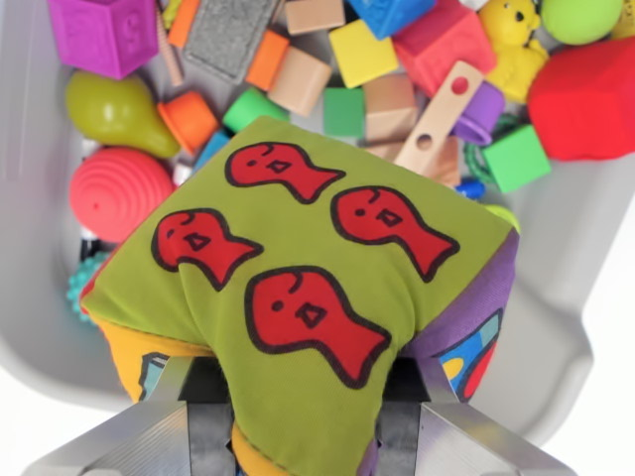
hey which is further back, the spot at (376, 328) or the spot at (581, 389) The spot at (581, 389)
Does the camera see the spot at (382, 199) from a shorter distance than the spot at (52, 308)? Yep
Is the separation between the spot at (254, 189) and the camera under 20cm? Yep
